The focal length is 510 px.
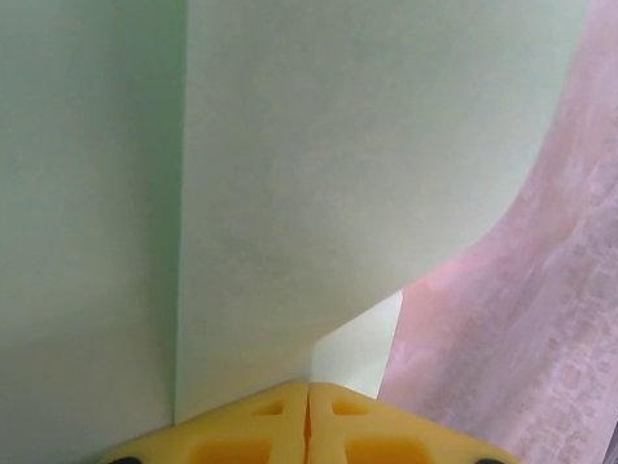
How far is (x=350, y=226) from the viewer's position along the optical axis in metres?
0.087

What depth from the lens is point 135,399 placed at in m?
0.068

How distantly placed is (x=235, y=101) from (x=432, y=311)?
79 millimetres

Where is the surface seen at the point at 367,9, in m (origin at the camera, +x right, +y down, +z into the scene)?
(0.008, -0.032, 0.073)

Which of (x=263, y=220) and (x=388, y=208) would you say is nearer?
(x=263, y=220)

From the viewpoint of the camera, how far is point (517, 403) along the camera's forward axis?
0.200 meters

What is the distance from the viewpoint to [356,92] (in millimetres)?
77

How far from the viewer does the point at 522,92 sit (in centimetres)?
11.7

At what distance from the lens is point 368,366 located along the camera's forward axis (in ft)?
0.352

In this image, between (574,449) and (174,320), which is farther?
(574,449)

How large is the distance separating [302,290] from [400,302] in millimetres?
33

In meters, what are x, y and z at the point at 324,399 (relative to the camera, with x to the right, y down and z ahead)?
(0.002, 0.027, 0.082)

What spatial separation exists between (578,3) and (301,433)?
0.394ft

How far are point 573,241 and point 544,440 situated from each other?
127 millimetres

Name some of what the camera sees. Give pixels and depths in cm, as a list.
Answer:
- paper (351,136): 7.9 cm

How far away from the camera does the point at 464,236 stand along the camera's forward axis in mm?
120

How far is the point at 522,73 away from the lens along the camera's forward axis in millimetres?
114
